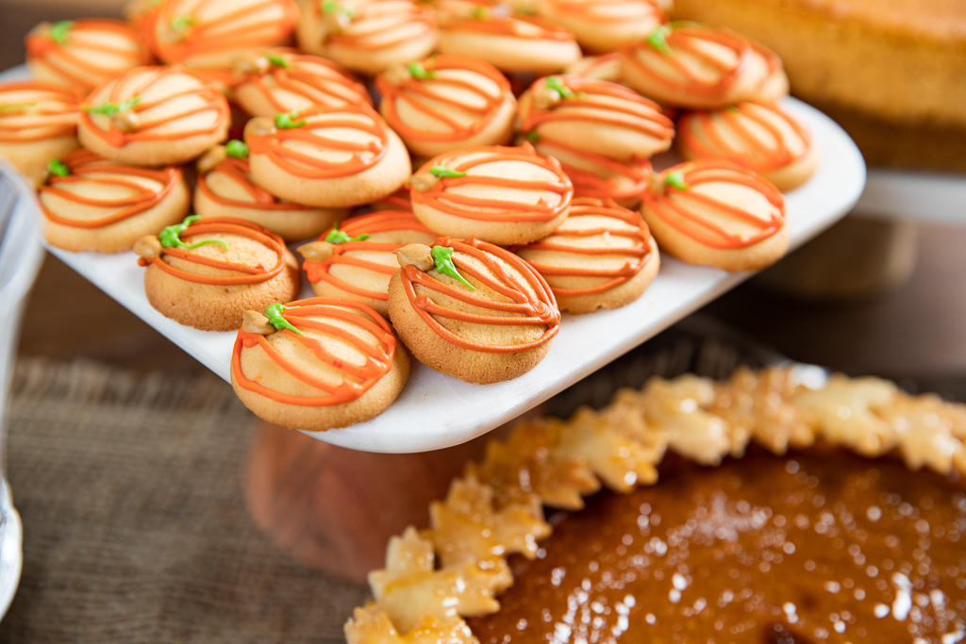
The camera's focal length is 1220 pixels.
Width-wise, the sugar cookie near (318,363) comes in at 1.9 inches.
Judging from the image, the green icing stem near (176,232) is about 0.8 inches long.
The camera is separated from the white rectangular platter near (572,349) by 13.8 inches.
